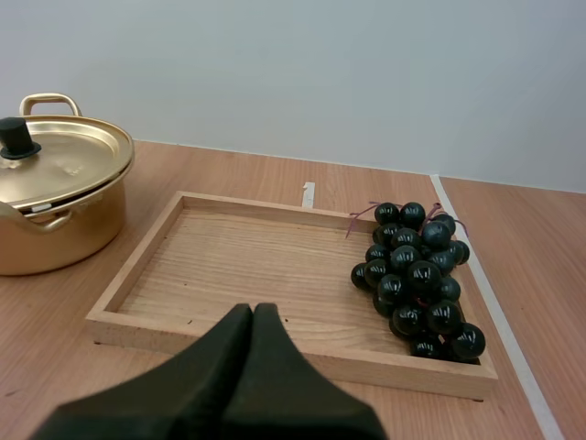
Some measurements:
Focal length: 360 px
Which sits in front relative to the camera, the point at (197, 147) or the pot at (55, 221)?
The pot at (55, 221)
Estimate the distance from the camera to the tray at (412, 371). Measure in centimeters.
22 cm
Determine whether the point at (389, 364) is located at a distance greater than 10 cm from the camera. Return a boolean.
True
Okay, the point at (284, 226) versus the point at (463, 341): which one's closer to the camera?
The point at (463, 341)
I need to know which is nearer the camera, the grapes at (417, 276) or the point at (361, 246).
The grapes at (417, 276)
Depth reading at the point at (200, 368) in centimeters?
7 cm
